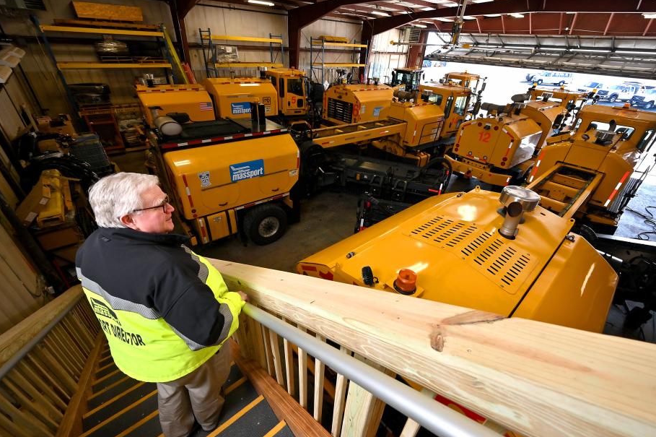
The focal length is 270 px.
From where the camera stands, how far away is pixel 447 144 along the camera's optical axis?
9.90 meters

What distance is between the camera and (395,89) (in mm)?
10163

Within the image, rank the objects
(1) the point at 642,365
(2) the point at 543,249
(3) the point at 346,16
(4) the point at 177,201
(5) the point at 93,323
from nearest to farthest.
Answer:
(1) the point at 642,365
(2) the point at 543,249
(5) the point at 93,323
(4) the point at 177,201
(3) the point at 346,16

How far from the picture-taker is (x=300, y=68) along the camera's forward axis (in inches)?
613

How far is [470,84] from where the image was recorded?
11.1 metres

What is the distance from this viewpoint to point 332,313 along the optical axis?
3.34 feet

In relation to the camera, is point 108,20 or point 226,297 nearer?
point 226,297

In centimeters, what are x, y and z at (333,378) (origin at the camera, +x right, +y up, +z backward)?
(4, -129, -223)

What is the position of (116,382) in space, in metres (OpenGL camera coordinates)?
(-1.97, -1.52, -2.61)

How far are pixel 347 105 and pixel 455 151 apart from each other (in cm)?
348

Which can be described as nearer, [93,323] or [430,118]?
[93,323]

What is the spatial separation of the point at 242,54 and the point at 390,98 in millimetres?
8263

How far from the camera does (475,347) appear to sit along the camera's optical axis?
67 cm

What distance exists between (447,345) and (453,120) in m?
9.93

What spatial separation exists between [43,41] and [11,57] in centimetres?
237

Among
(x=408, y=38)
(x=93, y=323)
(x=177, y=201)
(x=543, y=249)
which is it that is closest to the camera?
(x=543, y=249)

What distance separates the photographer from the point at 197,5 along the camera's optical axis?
36.4 ft

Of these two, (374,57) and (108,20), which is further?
(374,57)

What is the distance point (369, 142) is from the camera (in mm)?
8849

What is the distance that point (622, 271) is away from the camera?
10.3 ft

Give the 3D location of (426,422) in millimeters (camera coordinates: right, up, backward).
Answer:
(233, -478, -642)

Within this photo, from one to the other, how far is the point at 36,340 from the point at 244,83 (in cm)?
863

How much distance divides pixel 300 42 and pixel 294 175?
12.9 metres
